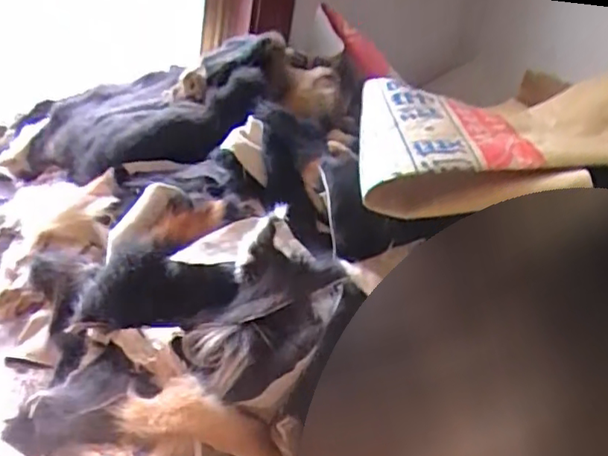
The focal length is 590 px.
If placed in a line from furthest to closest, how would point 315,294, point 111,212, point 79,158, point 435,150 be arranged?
point 79,158 → point 111,212 → point 435,150 → point 315,294

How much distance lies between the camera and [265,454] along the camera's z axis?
1.695ft

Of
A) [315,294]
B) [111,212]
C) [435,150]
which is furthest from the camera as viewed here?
[111,212]

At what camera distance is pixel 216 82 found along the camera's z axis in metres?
0.850

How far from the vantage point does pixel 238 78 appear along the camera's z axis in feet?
2.616

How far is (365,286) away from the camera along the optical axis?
1.885ft

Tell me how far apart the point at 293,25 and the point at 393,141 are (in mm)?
389

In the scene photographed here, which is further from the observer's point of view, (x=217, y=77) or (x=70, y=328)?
(x=217, y=77)

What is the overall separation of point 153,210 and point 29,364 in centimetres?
19.5

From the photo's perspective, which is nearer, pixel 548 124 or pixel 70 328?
pixel 70 328

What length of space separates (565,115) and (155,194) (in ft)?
1.497

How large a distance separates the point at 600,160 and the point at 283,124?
14.33 inches

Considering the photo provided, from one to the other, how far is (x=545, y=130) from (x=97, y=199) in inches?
20.34

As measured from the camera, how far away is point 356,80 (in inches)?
35.93

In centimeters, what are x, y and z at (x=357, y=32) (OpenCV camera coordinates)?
(7.7, -28.4, 85.6)

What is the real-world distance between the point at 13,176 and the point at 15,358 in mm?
463

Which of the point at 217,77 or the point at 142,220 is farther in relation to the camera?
the point at 217,77

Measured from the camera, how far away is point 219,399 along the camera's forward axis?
49.8 cm

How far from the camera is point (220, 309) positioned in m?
0.541

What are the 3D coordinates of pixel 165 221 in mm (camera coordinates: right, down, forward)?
(-140, -6, 599)

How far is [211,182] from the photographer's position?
71.2cm

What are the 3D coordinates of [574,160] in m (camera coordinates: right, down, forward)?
(0.270, -0.067, 0.584)

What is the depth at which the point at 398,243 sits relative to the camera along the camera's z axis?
2.025 ft
